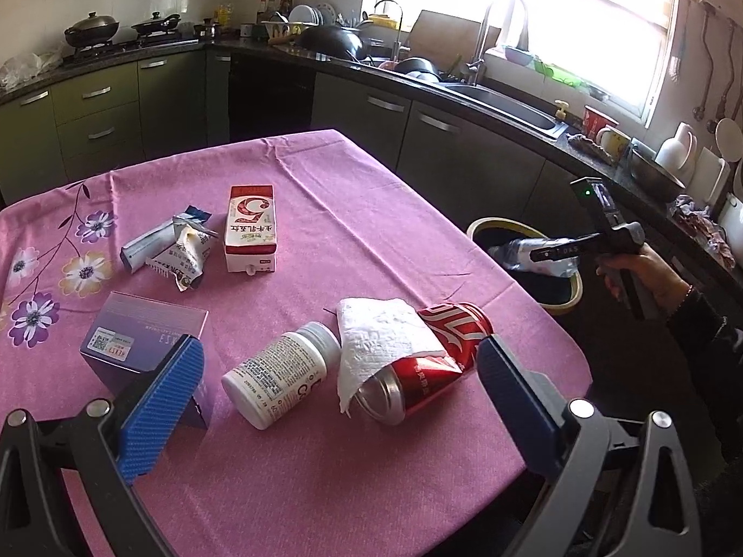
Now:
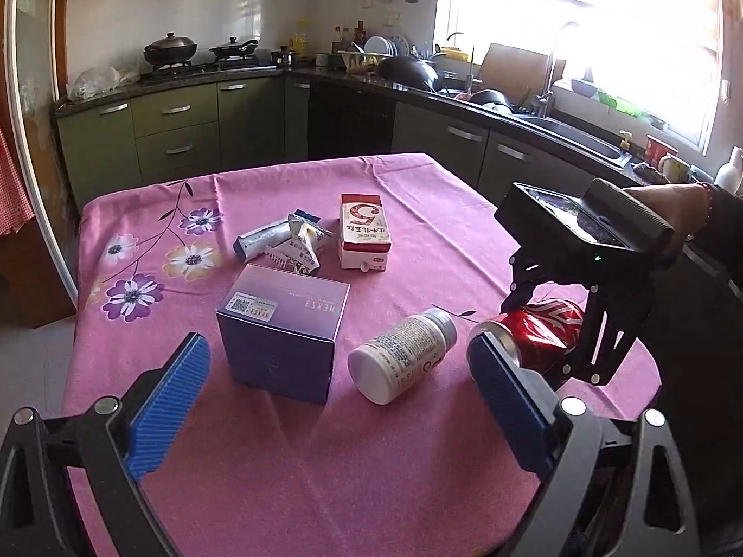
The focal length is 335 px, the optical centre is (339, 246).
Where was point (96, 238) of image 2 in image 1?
[3, 255]
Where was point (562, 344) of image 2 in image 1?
[457, 368]
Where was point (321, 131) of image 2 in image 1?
[241, 105]
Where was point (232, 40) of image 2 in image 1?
[155, 16]
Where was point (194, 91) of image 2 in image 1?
[114, 72]
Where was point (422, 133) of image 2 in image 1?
[342, 104]
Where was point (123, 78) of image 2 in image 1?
[45, 63]
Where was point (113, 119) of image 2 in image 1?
[34, 108]
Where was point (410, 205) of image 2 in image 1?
[312, 190]
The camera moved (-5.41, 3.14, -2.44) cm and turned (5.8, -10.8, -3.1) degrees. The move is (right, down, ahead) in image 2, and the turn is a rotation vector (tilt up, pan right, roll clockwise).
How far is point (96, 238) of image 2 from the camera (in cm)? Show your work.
Same point in image 1: (3, 255)
Lens distortion: too large to triangulate
Estimated depth ≈ 37.8 cm
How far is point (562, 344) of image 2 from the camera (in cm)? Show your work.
Same point in image 1: (457, 368)
Lens distortion: too large to triangulate
Estimated depth ≈ 20.3 cm
